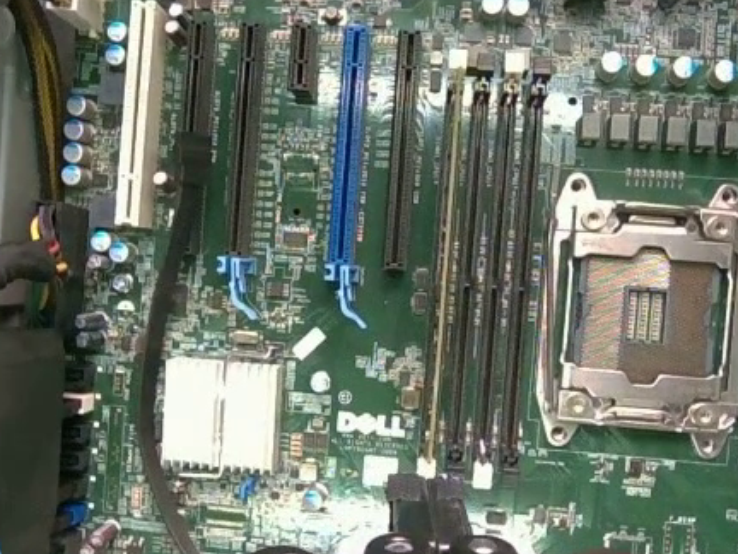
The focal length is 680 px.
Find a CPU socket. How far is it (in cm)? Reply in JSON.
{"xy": [648, 282], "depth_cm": 25.3}
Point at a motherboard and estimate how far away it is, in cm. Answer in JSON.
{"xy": [480, 264], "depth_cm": 25.9}
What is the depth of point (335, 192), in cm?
25.5
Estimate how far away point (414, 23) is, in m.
0.261
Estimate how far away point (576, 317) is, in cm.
25.5
